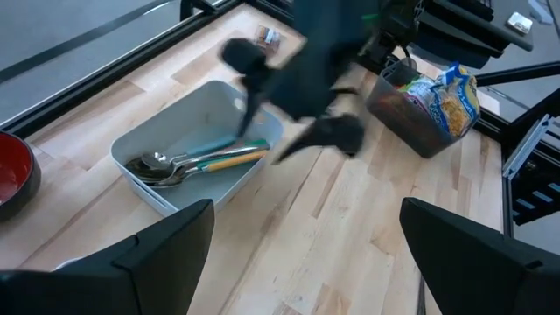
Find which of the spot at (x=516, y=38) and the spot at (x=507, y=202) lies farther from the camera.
the spot at (x=516, y=38)
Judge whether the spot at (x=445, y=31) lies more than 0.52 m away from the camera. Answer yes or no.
yes
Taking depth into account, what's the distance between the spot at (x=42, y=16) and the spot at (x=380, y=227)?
2.381 m
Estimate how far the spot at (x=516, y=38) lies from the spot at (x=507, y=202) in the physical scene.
0.694 m
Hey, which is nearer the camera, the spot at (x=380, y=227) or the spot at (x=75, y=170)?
the spot at (x=75, y=170)
